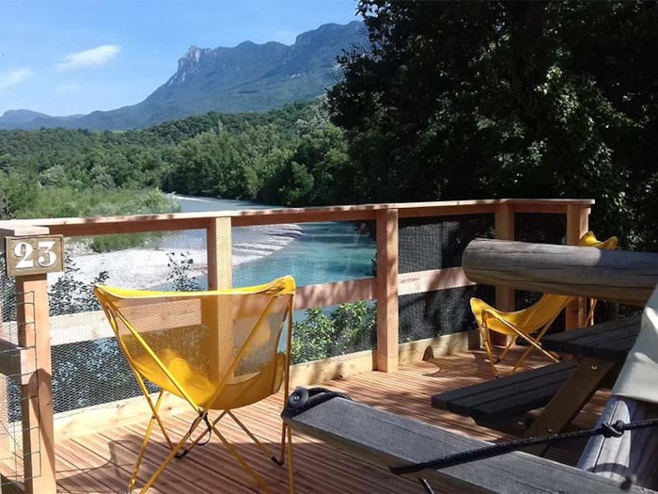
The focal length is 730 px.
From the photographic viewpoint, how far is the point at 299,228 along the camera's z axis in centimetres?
449

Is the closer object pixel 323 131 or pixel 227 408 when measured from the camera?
pixel 227 408

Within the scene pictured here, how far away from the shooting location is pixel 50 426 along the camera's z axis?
2.67m

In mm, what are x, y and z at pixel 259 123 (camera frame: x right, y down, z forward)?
(-4457, -7943, 47219)

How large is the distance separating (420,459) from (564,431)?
5.49ft

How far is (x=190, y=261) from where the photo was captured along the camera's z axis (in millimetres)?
3762

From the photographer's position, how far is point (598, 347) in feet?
7.52

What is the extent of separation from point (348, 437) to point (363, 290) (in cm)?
335

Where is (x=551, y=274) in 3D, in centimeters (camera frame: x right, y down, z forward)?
(73, 9, 242)

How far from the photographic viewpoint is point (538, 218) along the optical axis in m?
5.19

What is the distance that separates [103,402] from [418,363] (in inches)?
82.7

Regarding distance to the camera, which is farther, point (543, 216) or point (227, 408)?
point (543, 216)

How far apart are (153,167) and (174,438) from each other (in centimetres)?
3617

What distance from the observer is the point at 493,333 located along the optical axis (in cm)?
531

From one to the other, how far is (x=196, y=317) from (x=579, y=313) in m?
3.03

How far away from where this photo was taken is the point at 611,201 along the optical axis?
9008mm

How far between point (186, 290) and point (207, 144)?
3833 cm

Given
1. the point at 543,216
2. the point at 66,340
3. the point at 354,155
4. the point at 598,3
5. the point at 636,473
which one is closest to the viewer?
the point at 636,473

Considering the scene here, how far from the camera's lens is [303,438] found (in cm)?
339

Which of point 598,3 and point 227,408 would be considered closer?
point 227,408

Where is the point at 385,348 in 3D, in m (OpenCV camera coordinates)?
(0.35, 0.63, 4.55)

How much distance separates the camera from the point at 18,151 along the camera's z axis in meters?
35.4

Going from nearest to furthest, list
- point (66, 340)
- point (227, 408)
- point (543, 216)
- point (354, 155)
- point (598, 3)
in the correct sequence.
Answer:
point (227, 408) < point (66, 340) < point (543, 216) < point (598, 3) < point (354, 155)
